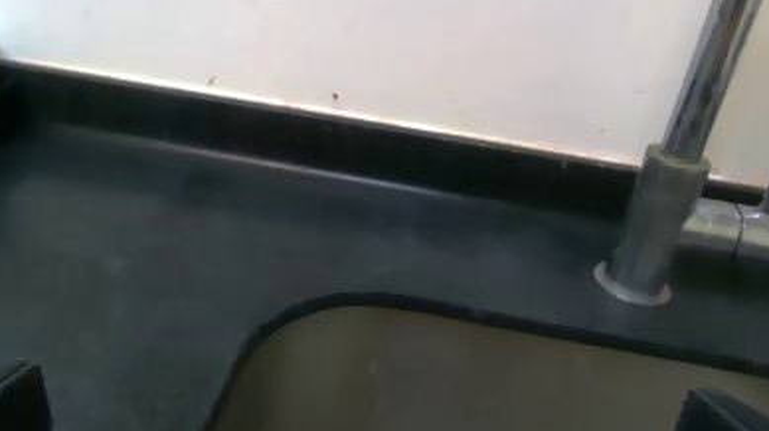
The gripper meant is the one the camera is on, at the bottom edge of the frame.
the tap at pixel (720, 80) separation from fingertips (cm)	33.8
